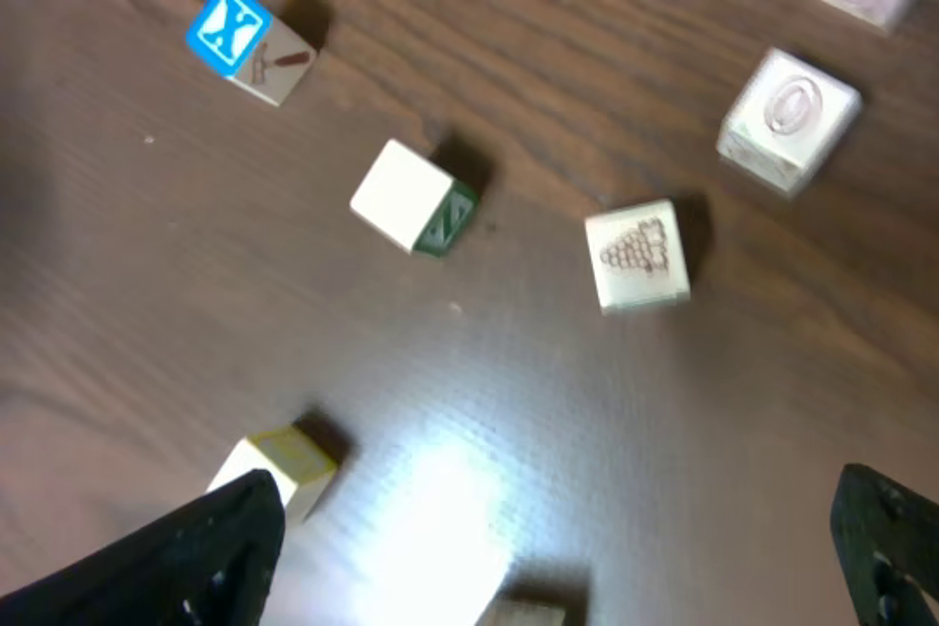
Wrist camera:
How far apart sideways are the gripper tips and the white cube seen at (633, 240), and in what direction? A rough figure will do. -> 3 centimetres right
How far apart sideways are the gripper tips and the ball block seen at (251, 49), and in what direction? A rough figure will do. -> 12 centimetres left
Estimate the camera's range to the ball block seen at (251, 49). A rough figure will do. -> approx. 22 centimetres
By how much should the gripper move forward to bring its tips level with the white cube seen at (633, 240)? A rough figure will do. -> approx. 11 centimetres
